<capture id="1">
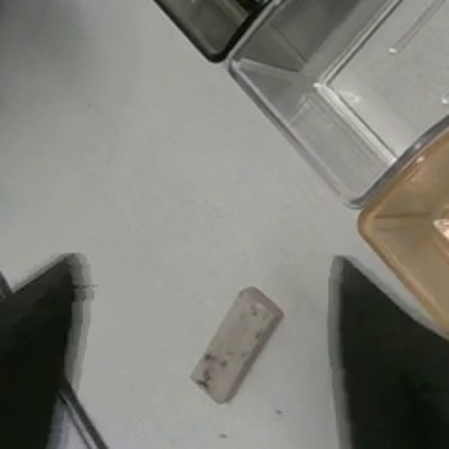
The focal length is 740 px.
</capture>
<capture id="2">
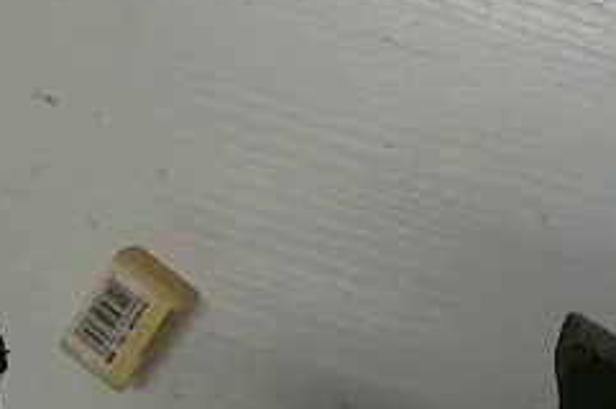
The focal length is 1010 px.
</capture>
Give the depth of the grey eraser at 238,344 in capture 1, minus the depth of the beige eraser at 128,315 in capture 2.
8.2cm
